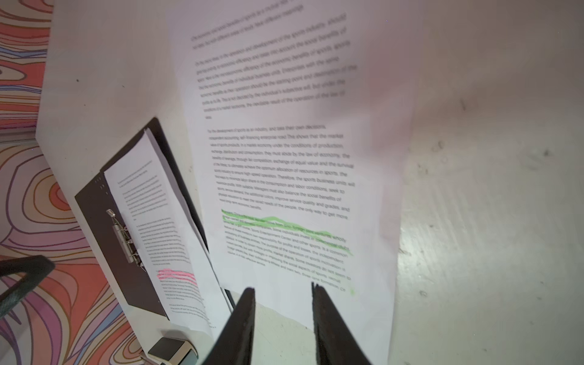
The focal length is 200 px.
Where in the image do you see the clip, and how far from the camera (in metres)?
(125, 236), 0.390 metres

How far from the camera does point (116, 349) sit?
2.124 ft

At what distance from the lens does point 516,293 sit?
0.382ft

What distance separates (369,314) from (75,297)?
84.5 centimetres

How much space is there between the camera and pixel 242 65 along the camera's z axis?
167mm

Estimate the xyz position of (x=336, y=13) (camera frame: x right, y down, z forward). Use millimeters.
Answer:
(34, -95, 124)

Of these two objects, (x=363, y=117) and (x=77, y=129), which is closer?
(x=363, y=117)

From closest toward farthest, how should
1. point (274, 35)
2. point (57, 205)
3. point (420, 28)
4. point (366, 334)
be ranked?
point (420, 28) → point (274, 35) → point (366, 334) → point (57, 205)

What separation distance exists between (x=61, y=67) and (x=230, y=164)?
0.40 m

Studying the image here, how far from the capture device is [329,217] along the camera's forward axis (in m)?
0.17

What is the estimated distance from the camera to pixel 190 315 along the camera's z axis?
364 millimetres

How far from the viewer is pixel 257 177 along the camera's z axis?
0.19 metres

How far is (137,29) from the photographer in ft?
0.73

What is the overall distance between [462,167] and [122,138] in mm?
399

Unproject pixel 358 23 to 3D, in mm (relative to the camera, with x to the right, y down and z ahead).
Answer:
(45, -87, 119)

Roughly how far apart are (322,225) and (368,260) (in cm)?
4.2

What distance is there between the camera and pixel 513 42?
0.09 m

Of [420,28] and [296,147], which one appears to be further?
[296,147]
